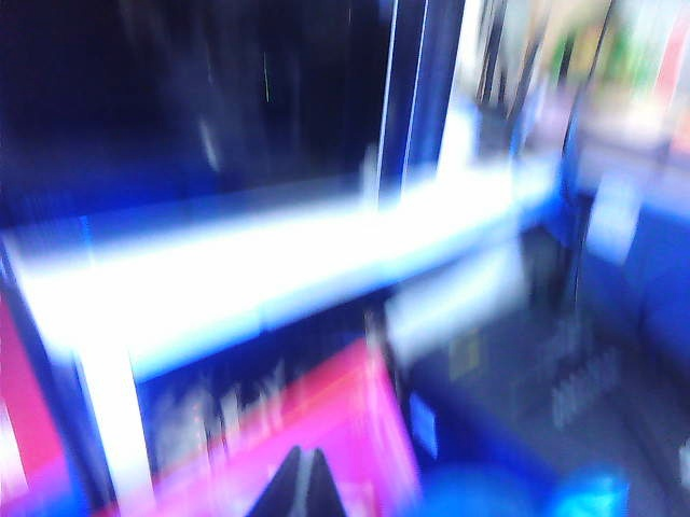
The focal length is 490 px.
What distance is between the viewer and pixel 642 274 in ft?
2.316

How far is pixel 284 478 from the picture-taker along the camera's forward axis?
0.082 meters

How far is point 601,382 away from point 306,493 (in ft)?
2.131

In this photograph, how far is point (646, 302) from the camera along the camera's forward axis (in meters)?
0.702

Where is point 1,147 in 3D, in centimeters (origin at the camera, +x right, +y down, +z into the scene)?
(-25.3, -8.1, 35.2)

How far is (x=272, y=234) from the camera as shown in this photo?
0.473m

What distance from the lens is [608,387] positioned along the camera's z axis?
24.59 inches

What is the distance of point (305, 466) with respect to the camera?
0.282 ft

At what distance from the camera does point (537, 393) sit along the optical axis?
603 millimetres

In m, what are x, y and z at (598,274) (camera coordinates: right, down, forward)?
(0.377, 0.022, 0.757)

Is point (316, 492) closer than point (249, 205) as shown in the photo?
Yes

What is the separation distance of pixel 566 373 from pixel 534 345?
0.188 feet

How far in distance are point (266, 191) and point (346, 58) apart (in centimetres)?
15.4

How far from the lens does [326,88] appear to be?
489 mm

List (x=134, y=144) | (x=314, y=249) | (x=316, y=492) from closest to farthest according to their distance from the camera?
(x=316, y=492), (x=134, y=144), (x=314, y=249)

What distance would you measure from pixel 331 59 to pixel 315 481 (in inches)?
18.19
